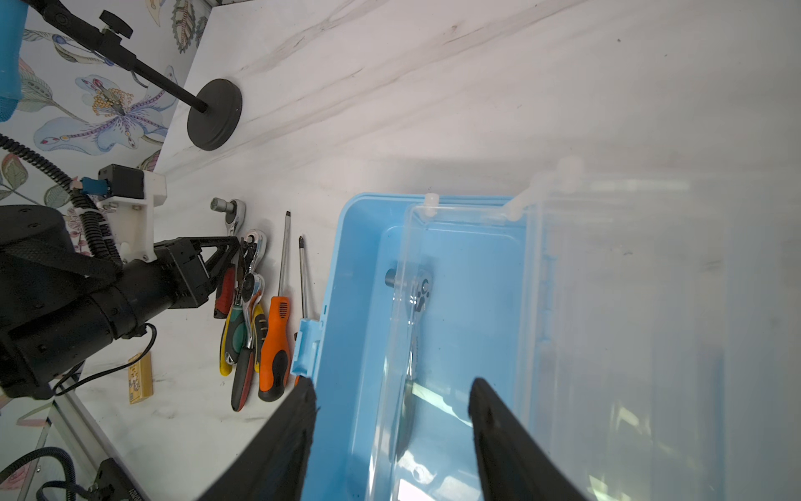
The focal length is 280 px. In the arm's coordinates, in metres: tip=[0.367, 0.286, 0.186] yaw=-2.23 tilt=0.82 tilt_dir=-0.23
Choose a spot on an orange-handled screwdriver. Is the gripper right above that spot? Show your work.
Orange-handled screwdriver: pixel (273, 362)
Where the gripper would land: (466, 347)
Gap right in the image ≈ -0.193 m
Gap up in the image ≈ -0.018 m
Image right, in the arm's axes = (cos(yaw), sin(yaw)) = (cos(-2.23), sin(-2.23)) = (-0.612, -0.790)
Image up, in the arm's axes = (-sin(yaw), cos(yaw)) = (0.790, -0.612)
Move = gap right · image right + gap up · image up = -0.193 · (-0.612, -0.790) + (-0.018) · (0.790, -0.612) = (0.104, 0.163) m
New position = tip + move = (0.367, 0.286) + (0.104, 0.163) = (0.471, 0.449) m
Distance to move = √(0.104² + 0.163²) = 0.193 m
Lined up (within 0.02 m)? 0.193 ≥ 0.02, so no
